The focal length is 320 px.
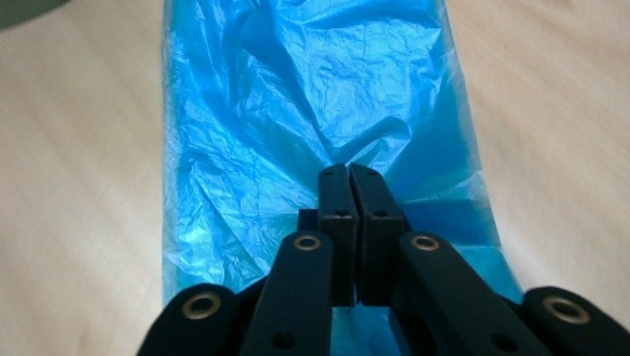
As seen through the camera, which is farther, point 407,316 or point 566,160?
point 566,160

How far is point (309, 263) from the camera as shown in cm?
6.6

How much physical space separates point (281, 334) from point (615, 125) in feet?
0.492

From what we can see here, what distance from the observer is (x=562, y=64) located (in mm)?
131

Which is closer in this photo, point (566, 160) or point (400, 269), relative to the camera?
point (400, 269)

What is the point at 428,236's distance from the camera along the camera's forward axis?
0.244ft

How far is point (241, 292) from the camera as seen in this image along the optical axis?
66mm

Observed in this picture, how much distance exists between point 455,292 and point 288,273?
0.030 meters

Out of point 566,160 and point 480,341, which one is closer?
point 480,341

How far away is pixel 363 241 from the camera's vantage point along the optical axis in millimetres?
78

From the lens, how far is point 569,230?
0.114 metres

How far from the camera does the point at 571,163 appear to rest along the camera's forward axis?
12.0 centimetres

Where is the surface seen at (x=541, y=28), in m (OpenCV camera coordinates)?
(0.096, -0.063, 0.136)

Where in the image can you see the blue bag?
(297, 95)

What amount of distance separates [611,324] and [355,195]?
57 millimetres

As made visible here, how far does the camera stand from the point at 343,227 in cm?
7.8

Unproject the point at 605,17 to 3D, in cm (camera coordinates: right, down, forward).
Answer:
(12.5, -6.9, 13.8)
